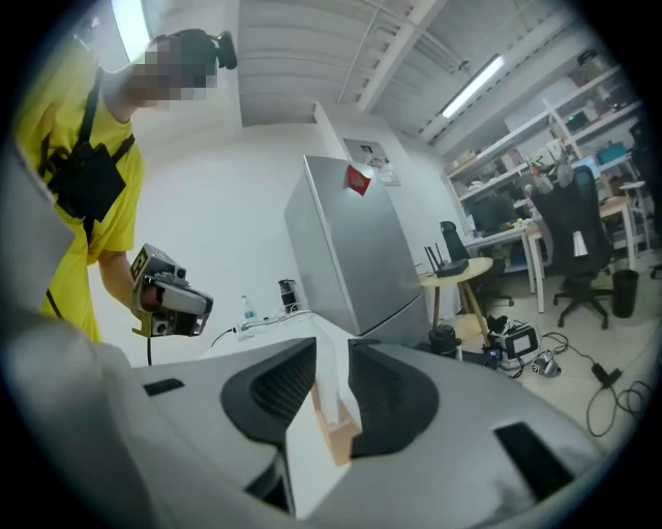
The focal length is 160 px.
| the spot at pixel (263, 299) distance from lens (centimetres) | 107.2 |
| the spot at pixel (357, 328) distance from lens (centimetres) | 59.1 |
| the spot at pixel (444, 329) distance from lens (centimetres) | 39.9 |
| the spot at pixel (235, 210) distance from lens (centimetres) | 111.3 |
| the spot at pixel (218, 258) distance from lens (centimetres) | 101.9 |
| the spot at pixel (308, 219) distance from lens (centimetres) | 75.9 |
